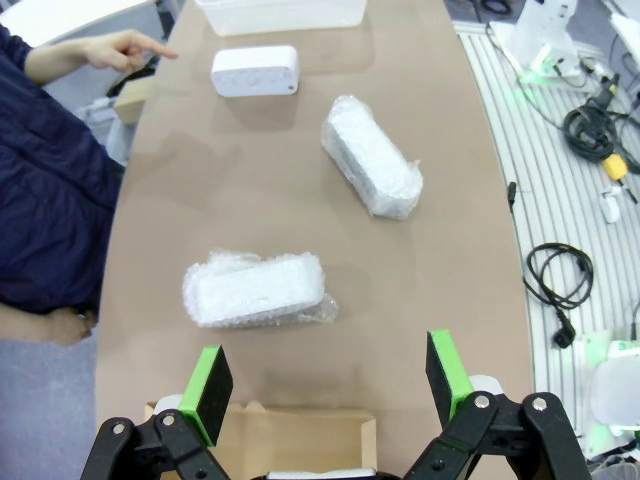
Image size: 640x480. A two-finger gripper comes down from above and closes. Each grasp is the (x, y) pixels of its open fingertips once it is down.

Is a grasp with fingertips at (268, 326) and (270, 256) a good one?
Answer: Yes

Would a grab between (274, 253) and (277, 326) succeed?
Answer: Yes

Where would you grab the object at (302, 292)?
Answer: [[253, 329], [255, 257]]

